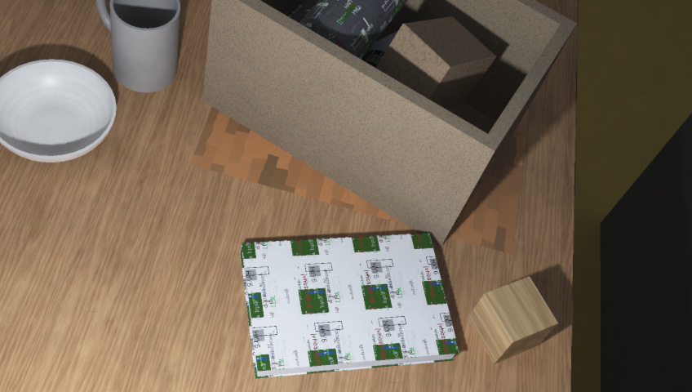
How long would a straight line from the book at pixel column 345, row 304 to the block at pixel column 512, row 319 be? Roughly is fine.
156 millimeters
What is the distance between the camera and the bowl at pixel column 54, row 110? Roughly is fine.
915 millimeters
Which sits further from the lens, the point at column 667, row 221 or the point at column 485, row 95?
The point at column 667, row 221
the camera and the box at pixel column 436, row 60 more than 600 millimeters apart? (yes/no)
Yes
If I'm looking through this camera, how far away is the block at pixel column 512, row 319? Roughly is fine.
828 millimeters
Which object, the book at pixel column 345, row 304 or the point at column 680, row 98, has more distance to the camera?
The point at column 680, row 98
